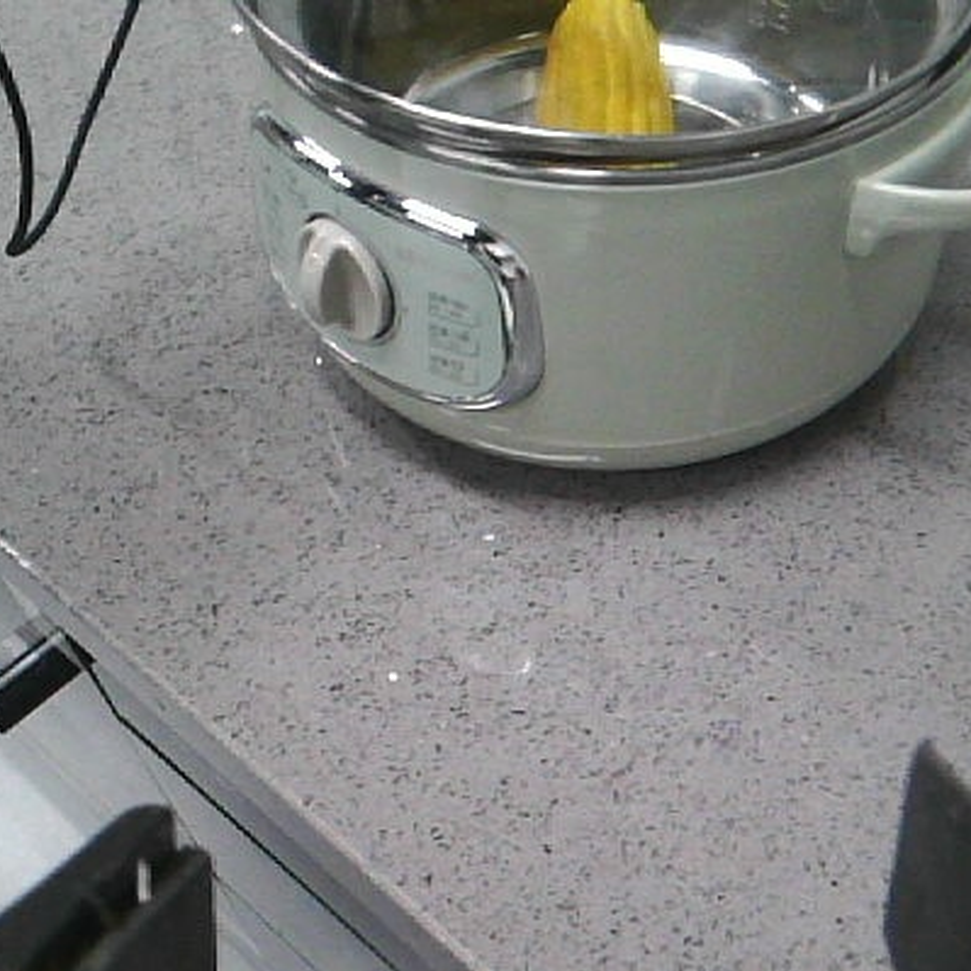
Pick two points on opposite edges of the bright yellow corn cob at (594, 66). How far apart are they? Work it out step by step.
Physical size ≈ 4.1 cm
Edges: (546, 66), (660, 66)
Size in pixels = 660 − 546 = 114 px
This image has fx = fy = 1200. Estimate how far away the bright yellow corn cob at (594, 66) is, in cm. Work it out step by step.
Distance from the camera = focal length × physical size / size in pixels = 1200 × 4.1 / 114 = 43.2 cm
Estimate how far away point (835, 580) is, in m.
0.401
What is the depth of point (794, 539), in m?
0.412
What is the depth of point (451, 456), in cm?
43.8
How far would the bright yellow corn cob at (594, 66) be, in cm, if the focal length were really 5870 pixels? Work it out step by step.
Distance from the camera = focal length × physical size / size in pixels = 5870 × 4.1 / 114 = 211.1 cm
